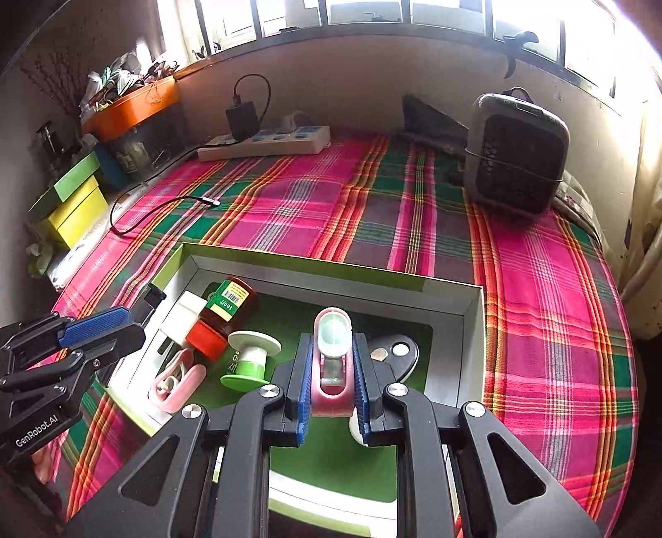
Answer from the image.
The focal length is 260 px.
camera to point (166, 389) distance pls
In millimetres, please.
135 millimetres
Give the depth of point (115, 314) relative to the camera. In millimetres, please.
124 millimetres
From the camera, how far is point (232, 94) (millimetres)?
411 millimetres
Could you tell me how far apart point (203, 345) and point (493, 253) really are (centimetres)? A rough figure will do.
25 centimetres
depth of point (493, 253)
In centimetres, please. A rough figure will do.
20 centimetres
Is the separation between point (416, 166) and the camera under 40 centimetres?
yes
